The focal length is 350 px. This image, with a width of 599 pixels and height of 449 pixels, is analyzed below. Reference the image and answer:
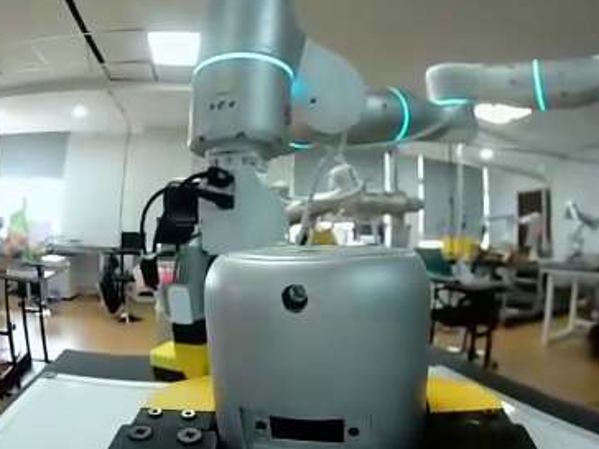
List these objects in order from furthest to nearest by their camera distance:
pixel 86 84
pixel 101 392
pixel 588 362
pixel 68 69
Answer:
1. pixel 86 84
2. pixel 68 69
3. pixel 588 362
4. pixel 101 392

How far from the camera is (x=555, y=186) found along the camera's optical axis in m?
3.92

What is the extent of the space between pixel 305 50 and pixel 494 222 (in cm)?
512.3

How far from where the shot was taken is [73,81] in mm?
3106

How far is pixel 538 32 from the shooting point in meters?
1.98

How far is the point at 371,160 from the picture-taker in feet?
15.39

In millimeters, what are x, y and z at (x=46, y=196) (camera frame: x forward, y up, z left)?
(3784, 383, 3413)

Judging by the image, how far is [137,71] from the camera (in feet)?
10.34

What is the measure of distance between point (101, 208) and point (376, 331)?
477.2 centimetres

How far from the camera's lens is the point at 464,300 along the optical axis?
7.384 feet

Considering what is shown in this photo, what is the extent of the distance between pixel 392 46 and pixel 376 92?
265.6 centimetres

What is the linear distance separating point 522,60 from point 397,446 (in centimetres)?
348.1

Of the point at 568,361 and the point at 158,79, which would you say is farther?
the point at 158,79

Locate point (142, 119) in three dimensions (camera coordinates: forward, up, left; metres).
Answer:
(4.208, 1.406, 2.130)

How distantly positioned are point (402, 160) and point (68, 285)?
507.1 cm

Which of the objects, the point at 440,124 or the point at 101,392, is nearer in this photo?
the point at 101,392

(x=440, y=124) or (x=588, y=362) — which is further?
(x=588, y=362)

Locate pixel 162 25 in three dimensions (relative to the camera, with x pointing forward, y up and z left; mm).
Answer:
(2388, 1637, 1168)

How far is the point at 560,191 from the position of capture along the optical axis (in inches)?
149.86

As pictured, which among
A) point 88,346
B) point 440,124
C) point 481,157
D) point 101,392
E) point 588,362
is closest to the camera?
point 101,392

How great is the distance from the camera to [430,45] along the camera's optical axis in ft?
8.43

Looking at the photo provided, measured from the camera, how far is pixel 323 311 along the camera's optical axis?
63 mm

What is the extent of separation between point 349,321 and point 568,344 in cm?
366.1
